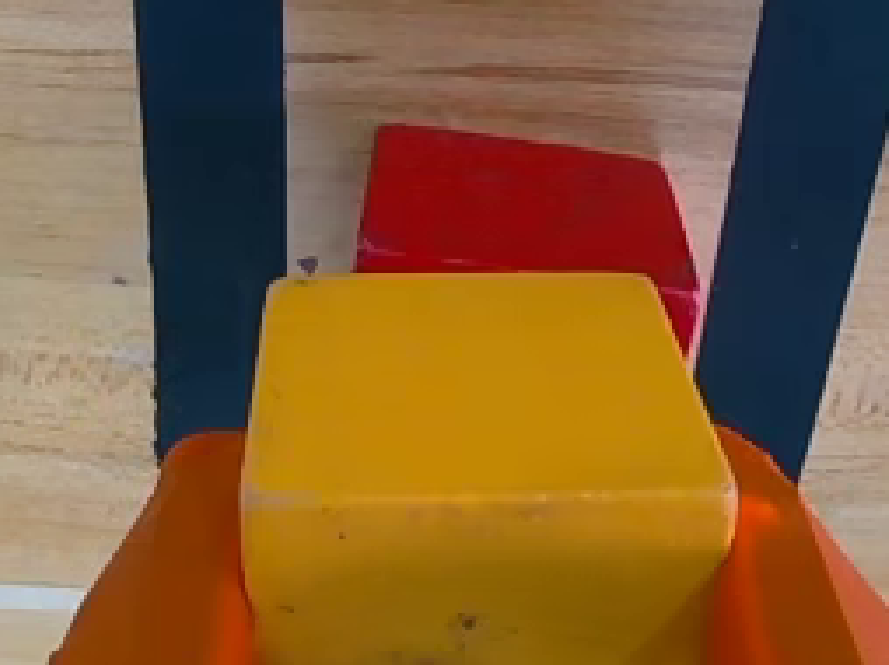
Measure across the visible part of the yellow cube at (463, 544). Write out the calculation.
Actual size: about 4.2 cm
Endpoints: (243, 544), (729, 544)
Size in pixels = 729 - 243 = 486 px
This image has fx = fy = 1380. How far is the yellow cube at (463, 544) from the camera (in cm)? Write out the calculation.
Distance = focal length * actual size / size in pixels = 1380 * 4.2 / 486 = 11.9 cm
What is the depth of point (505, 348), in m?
0.134
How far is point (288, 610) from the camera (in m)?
0.122
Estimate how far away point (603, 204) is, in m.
0.177
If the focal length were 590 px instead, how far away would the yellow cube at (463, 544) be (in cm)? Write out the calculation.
Distance = focal length * actual size / size in pixels = 590 * 4.2 / 486 = 5.1 cm
